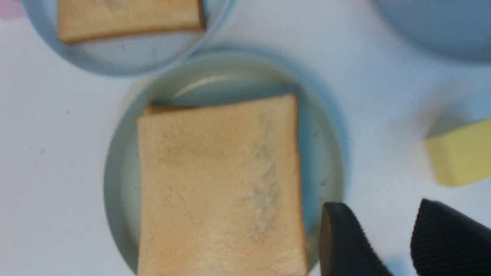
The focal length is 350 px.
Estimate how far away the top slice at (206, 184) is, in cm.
26.6
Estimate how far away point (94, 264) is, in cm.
30.8
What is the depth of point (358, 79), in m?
0.288
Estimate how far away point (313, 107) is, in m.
0.292
